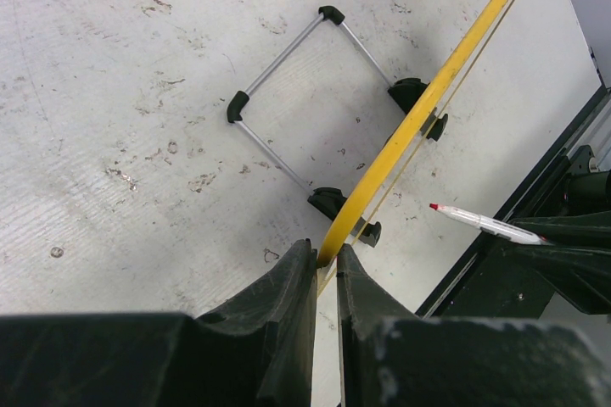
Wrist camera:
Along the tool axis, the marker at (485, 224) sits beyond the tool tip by 6.4 centimeters.
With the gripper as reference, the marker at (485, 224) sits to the right.
